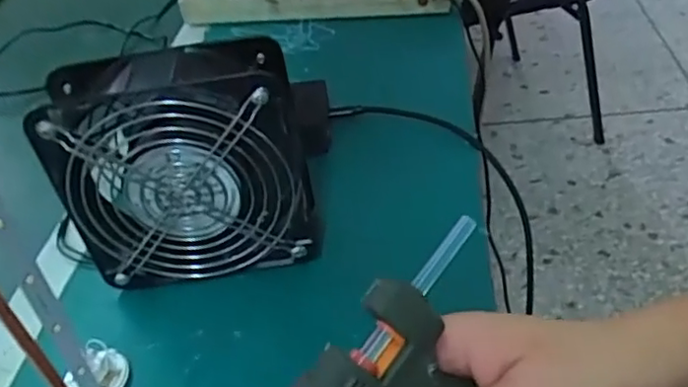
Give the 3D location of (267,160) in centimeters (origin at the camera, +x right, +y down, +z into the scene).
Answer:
(-4.5, -2.0, 38.4)

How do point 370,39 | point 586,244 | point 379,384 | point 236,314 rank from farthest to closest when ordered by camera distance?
point 586,244 → point 370,39 → point 236,314 → point 379,384

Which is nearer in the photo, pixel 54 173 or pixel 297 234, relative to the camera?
pixel 54 173

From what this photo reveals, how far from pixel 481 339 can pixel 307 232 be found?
0.171m

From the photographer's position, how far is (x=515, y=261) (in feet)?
4.548

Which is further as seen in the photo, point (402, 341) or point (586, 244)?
point (586, 244)

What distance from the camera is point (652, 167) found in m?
1.531

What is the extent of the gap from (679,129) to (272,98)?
1.524 metres

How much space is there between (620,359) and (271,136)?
21.4cm

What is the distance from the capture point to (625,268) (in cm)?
132.6

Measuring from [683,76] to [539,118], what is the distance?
0.425 m

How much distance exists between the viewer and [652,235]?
1380mm

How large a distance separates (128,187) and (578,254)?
1.167 metres

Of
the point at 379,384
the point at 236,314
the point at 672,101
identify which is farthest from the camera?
the point at 672,101

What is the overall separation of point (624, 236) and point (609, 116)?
420 mm

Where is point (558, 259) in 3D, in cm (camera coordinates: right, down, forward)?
(44.9, 13.7, 135.7)

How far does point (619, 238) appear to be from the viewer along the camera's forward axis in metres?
1.391

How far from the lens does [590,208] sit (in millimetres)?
1459

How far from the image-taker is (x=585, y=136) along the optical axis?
1.668m

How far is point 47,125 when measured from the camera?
0.354 metres

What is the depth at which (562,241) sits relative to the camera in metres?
1.389

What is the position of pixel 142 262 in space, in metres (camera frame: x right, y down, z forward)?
(-0.132, 0.045, 0.423)

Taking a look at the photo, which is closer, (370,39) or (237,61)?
(237,61)
